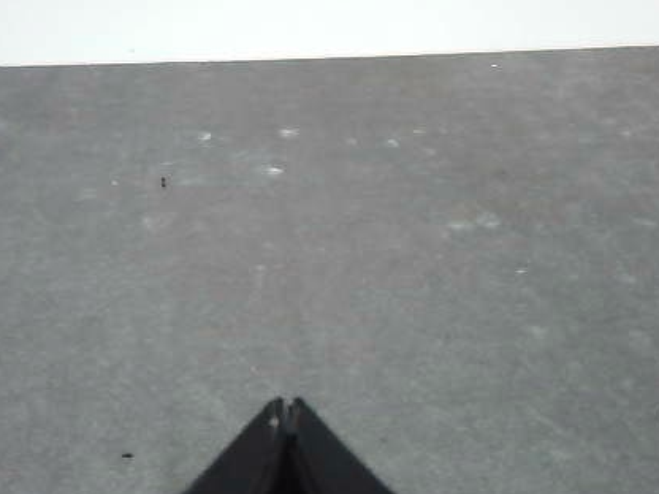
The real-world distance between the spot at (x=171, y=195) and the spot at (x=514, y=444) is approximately 10.8 in.
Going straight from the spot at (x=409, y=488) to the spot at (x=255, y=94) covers 17.7 in.
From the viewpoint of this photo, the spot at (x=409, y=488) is 10.4 in away.
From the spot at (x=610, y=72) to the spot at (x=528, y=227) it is 13.4 in.
